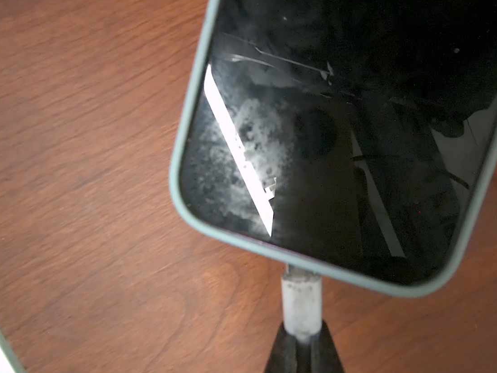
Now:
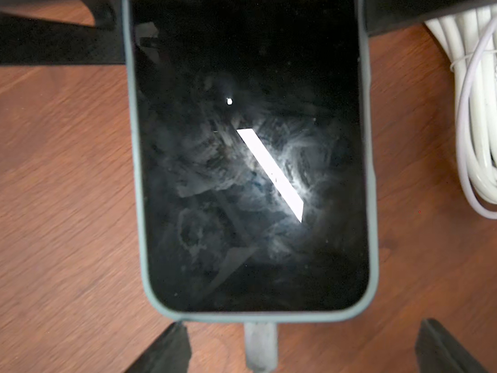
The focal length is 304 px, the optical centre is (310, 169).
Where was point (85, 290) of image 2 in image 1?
[87, 181]
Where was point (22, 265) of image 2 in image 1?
[16, 137]
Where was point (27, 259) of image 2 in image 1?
[22, 131]
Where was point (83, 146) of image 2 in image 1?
[99, 8]
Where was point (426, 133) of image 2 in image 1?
out of view
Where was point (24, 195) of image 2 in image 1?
[22, 53]
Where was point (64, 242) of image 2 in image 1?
[67, 121]
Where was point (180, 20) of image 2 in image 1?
out of view
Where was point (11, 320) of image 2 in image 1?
out of view
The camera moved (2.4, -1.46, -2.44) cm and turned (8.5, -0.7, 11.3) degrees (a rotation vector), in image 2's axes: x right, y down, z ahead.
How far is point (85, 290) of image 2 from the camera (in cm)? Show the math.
In image 1: (87, 181)
Lens distortion: small, but non-square pixels can throw off triangulation
Depth by eye ~ 15.6 cm
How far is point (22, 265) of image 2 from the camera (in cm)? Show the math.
In image 1: (16, 137)
Lens distortion: small, but non-square pixels can throw off triangulation
Depth by eye ~ 15.4 cm
